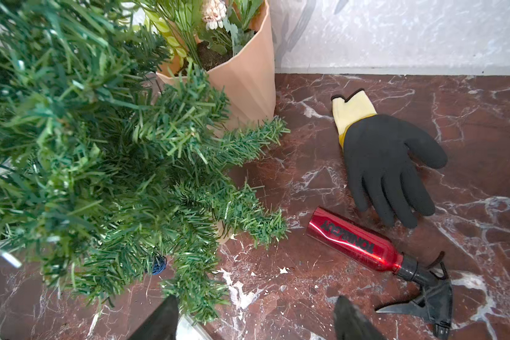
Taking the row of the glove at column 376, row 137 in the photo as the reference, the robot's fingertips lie below it.
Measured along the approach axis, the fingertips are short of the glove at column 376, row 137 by 0.274 m.
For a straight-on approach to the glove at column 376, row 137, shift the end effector 0.197 m right and 0.003 m up.
